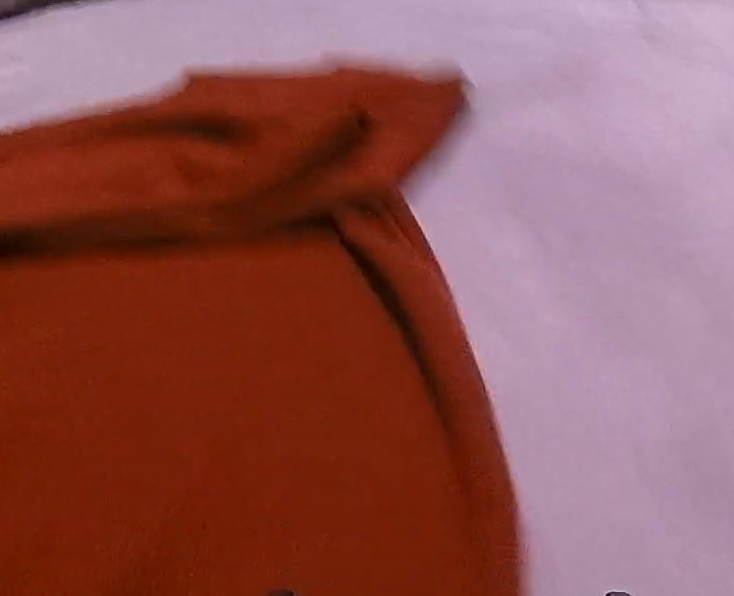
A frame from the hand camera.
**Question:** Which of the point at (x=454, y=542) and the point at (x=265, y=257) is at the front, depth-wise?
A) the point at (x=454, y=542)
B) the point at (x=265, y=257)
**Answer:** A

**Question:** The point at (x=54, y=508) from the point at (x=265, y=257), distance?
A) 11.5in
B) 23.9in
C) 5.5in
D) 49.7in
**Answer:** C

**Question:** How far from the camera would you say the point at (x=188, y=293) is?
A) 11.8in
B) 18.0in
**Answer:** A

